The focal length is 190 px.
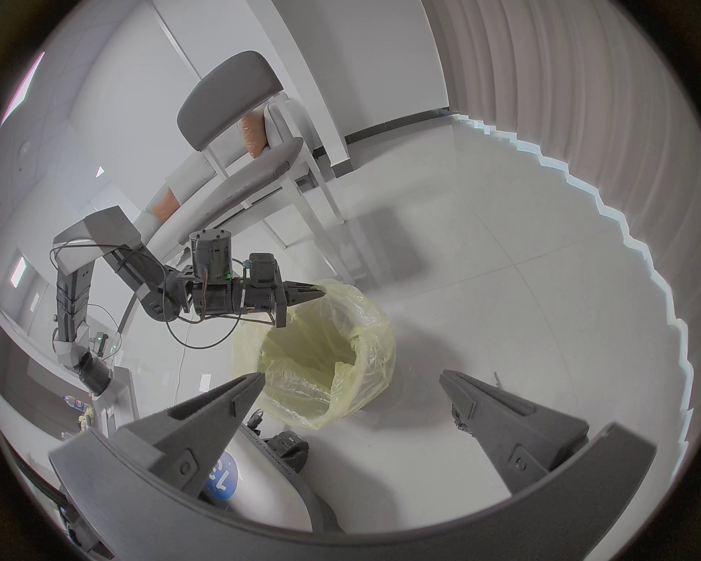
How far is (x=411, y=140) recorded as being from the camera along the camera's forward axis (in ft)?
4.03

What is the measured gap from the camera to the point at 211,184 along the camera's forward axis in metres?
1.23

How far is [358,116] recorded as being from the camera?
1.42 meters

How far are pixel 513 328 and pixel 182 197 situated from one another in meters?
2.56

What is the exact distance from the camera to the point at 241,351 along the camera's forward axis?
33.6 centimetres

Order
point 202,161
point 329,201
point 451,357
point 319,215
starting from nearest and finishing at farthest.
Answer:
point 451,357 → point 329,201 → point 319,215 → point 202,161

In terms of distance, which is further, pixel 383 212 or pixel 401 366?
pixel 383 212

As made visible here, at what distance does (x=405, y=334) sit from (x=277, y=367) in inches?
13.14

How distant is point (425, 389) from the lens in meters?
0.40

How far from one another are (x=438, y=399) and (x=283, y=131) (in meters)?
1.41

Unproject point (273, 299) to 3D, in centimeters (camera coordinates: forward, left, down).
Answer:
(25.5, 10.7, 2.5)

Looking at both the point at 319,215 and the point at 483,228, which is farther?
the point at 319,215

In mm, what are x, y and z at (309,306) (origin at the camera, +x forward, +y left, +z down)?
(359, 77, 49)

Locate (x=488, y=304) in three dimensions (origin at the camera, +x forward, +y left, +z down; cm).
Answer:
(44.4, -37.8, 6.2)

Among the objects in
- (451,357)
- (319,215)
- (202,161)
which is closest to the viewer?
(451,357)

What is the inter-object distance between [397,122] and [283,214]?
144.6cm

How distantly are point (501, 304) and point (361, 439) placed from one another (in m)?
0.51

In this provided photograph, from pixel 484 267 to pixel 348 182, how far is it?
95.0 cm

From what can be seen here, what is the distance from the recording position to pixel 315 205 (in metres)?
1.10

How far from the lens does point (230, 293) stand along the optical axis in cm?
24.2

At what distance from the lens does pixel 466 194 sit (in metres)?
0.70

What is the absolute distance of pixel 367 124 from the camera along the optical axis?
1.49 meters

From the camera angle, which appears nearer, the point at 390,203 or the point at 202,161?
the point at 390,203
